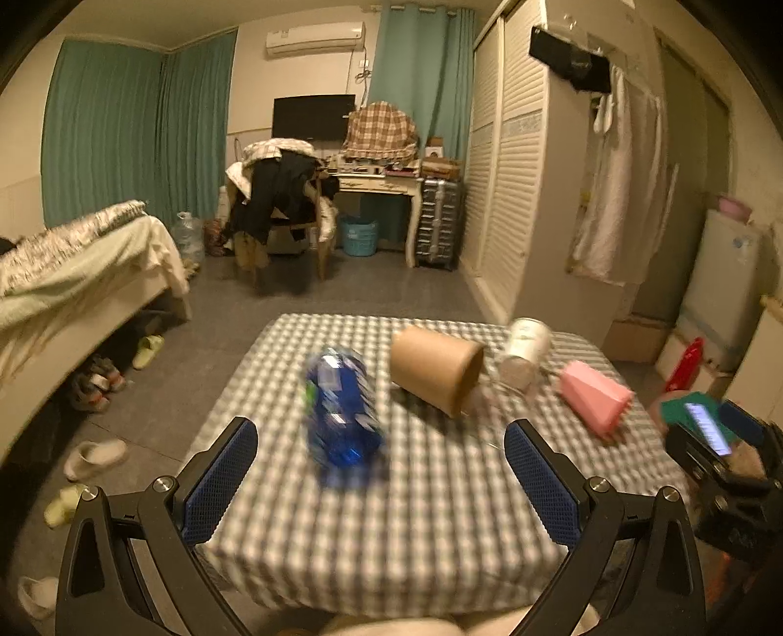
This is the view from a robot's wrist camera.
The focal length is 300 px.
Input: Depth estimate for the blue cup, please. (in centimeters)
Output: 24.1
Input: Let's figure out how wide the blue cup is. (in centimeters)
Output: 5.4
